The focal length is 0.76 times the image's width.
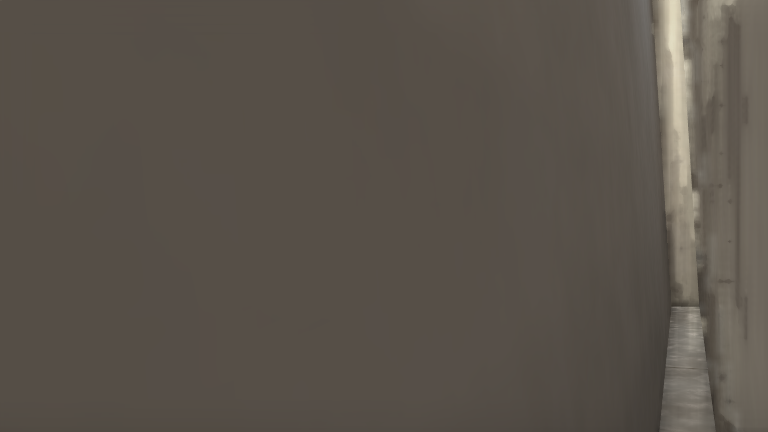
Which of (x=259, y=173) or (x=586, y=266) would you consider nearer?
(x=259, y=173)

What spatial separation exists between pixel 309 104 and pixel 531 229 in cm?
23.9

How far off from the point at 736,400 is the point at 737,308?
0.485ft

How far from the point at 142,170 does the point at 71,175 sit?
14 mm

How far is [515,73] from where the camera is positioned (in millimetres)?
347

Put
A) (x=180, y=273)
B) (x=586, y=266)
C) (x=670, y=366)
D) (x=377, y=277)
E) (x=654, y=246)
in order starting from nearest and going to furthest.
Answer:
(x=180, y=273)
(x=377, y=277)
(x=586, y=266)
(x=654, y=246)
(x=670, y=366)

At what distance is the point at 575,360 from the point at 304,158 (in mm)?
387

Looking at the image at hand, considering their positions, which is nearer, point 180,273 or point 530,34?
point 180,273

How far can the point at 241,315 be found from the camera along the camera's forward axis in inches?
4.88

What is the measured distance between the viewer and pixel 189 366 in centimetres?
11.0

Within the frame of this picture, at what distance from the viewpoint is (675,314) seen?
2.700 metres

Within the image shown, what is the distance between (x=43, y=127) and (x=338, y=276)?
86 mm

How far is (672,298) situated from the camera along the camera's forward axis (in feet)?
9.456

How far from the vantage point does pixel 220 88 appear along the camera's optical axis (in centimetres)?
12.2

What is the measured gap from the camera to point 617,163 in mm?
867

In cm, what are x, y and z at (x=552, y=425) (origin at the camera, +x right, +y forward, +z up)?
(10.9, 38.3, -13.6)

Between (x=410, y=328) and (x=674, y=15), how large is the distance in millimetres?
3126

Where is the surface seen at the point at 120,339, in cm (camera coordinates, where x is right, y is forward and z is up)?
(-4.3, 9.7, -2.0)

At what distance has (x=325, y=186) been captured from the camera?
0.156m

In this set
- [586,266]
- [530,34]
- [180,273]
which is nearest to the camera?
[180,273]

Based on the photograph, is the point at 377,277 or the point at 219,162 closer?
the point at 219,162

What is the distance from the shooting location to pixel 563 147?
1.560 feet

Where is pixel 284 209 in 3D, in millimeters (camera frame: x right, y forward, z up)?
(-23, 139, 2)
